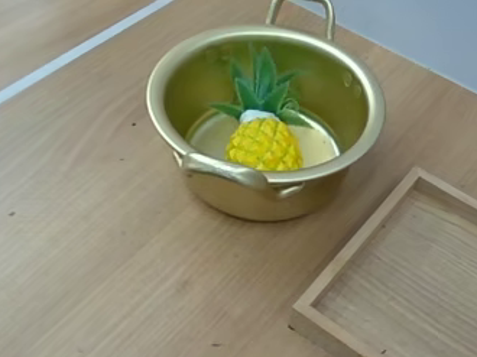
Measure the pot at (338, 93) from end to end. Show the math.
Real size ≈ 15.8 cm
Edges: (223, 28), (323, 204)
Size in the image = sqrt((323 - 223)^2 + (204 - 28)^2) = 202 px
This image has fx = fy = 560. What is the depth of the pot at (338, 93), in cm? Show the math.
Distance = focal length * real size / size in the image = 560 * 15.8 / 202 = 43.8 cm
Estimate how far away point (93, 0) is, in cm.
55.5
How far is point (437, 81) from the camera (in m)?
0.533
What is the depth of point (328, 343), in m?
0.348
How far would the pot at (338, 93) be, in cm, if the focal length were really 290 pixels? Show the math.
Distance = focal length * real size / size in the image = 290 * 15.8 / 202 = 22.7 cm
